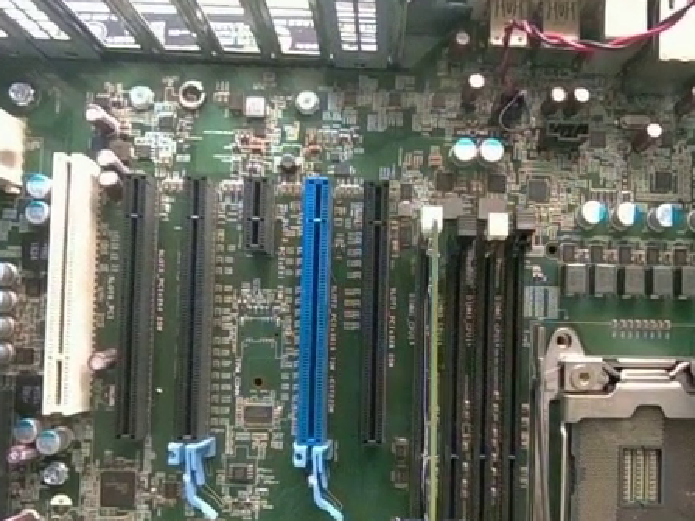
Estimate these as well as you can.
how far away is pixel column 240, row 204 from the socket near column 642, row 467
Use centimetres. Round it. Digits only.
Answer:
17
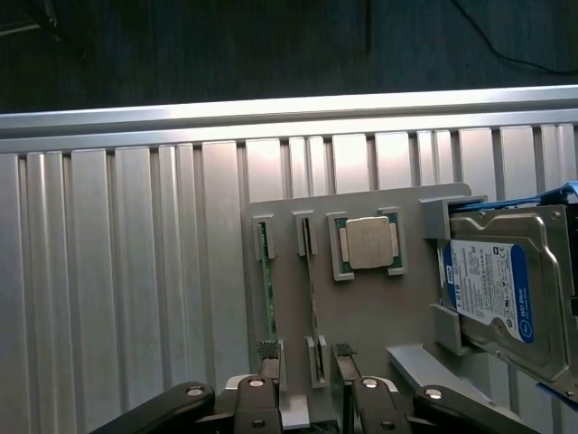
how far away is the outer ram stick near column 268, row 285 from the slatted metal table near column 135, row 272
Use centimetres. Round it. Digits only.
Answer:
12
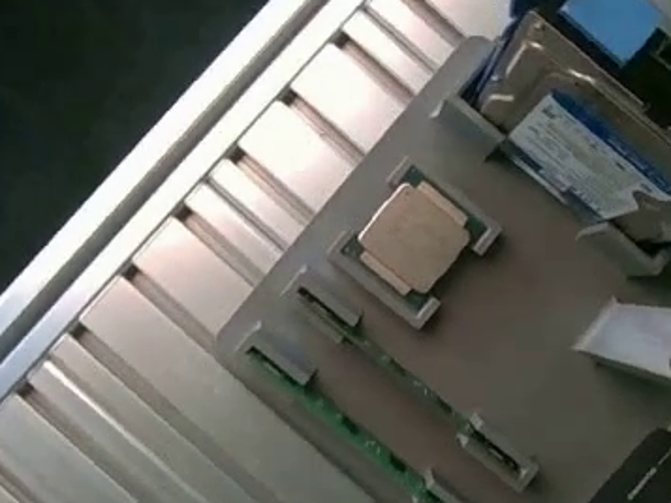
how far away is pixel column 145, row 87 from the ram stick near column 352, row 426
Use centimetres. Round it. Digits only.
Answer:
103
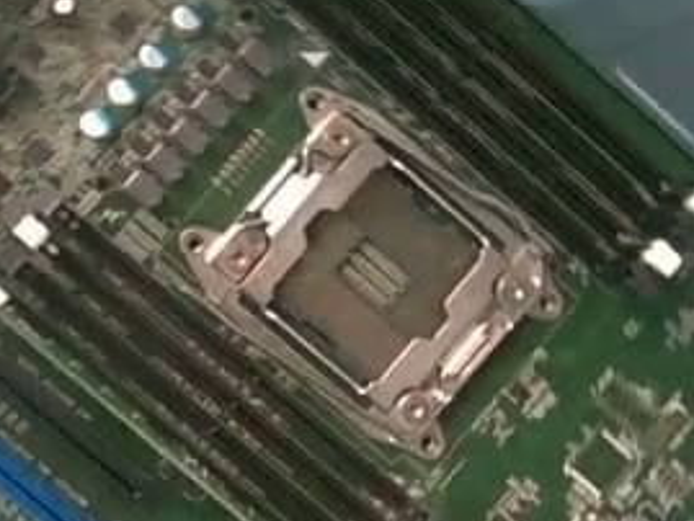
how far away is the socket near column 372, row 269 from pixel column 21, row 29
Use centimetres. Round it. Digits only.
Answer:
13
